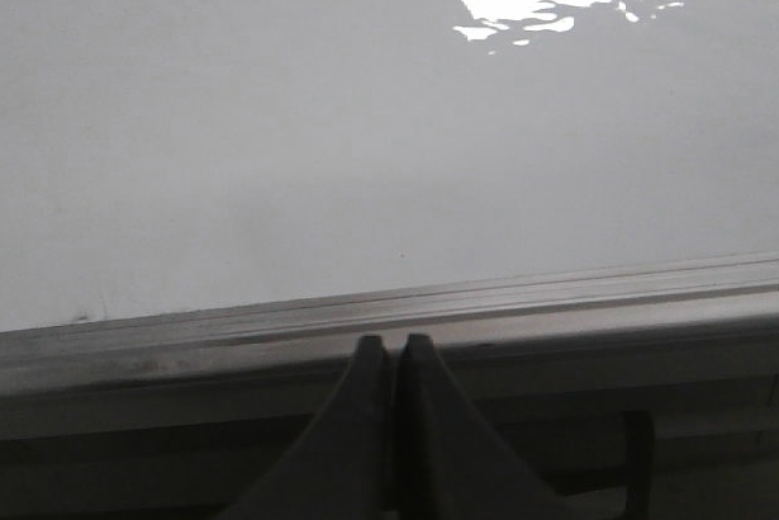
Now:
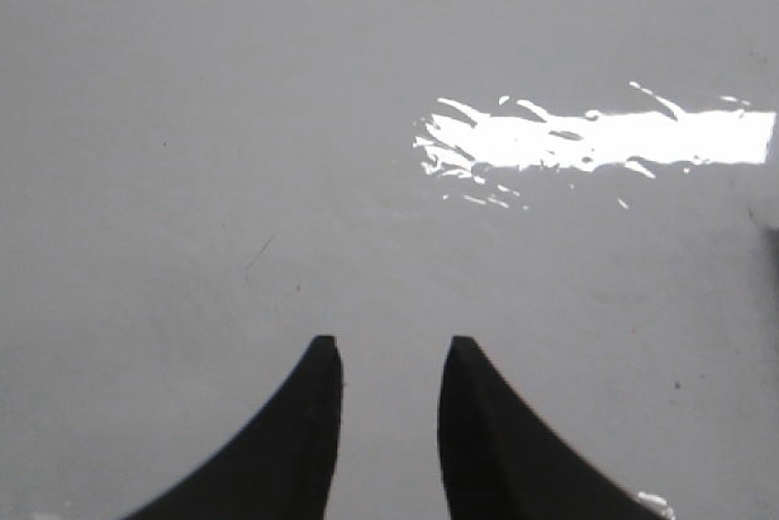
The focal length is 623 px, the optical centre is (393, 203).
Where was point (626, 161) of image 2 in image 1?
out of view
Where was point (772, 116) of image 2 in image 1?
out of view
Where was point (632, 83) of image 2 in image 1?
out of view
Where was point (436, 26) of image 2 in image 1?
out of view
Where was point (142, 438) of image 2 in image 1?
[164, 124]
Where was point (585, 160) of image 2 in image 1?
out of view
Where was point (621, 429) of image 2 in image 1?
[699, 15]
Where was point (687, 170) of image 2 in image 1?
out of view
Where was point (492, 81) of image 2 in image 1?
out of view
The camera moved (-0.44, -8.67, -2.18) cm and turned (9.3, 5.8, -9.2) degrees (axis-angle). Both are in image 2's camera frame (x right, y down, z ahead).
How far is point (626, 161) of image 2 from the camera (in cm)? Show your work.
Same point in image 1: out of view, so can't triangulate
Estimated depth ≈ 24.4 cm
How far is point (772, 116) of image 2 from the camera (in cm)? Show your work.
Same point in image 1: out of view, so can't triangulate
Estimated depth ≈ 24.9 cm
